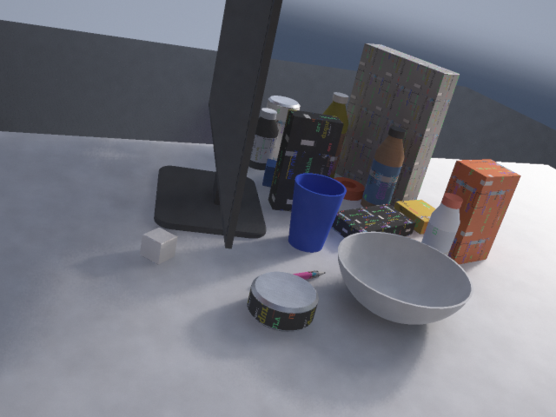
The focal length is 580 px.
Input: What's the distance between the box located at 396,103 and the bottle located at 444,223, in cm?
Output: 30.1
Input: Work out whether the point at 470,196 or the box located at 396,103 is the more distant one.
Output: box located at 396,103
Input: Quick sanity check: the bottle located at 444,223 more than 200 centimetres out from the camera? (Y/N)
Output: N
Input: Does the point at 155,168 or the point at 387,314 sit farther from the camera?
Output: point at 155,168
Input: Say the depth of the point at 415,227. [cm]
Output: 103.7
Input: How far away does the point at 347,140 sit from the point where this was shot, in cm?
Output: 118.3
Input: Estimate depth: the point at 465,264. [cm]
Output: 96.0
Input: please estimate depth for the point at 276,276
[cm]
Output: 73.7
